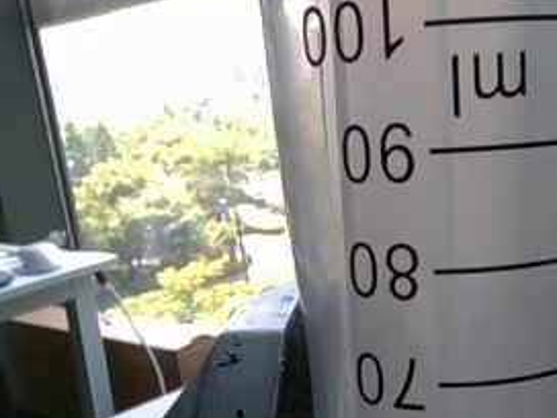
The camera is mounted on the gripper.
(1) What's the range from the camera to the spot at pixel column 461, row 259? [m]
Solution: 0.068 m
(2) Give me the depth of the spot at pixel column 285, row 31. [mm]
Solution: 73 mm
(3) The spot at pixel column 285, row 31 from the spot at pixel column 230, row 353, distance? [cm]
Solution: 3.0 cm
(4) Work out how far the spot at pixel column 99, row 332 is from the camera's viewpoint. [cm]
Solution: 116.1 cm
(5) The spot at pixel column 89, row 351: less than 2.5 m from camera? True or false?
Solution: True
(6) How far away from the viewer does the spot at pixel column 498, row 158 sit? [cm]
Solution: 6.6 cm
